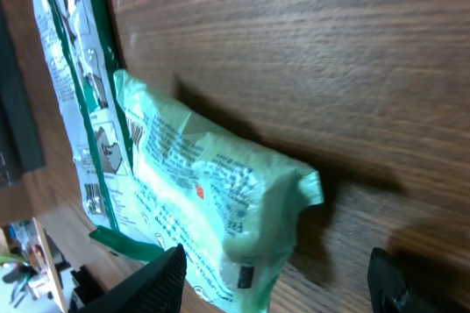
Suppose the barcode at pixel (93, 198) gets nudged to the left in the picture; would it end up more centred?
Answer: No.
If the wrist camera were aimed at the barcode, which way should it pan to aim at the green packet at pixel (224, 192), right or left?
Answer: Right.
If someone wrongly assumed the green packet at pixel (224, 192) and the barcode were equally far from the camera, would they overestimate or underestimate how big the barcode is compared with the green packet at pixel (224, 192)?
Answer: Underestimate.
